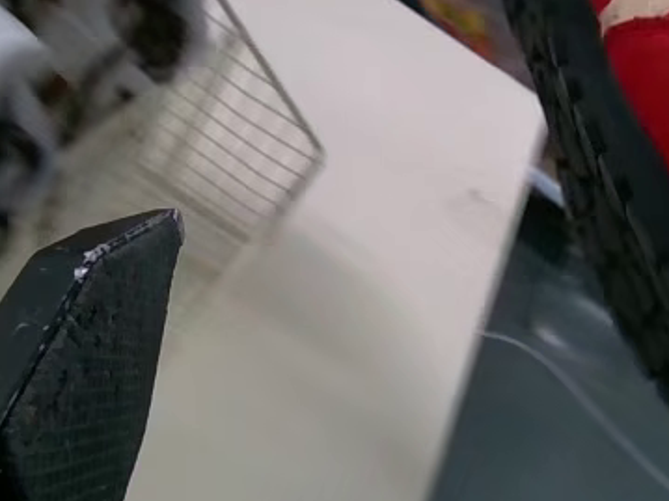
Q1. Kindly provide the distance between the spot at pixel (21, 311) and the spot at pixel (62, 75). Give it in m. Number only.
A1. 0.221

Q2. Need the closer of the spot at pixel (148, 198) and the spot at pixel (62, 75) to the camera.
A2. spot at pixel (62, 75)

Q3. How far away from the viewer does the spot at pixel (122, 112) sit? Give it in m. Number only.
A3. 0.290

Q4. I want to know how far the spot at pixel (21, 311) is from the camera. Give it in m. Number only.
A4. 0.070

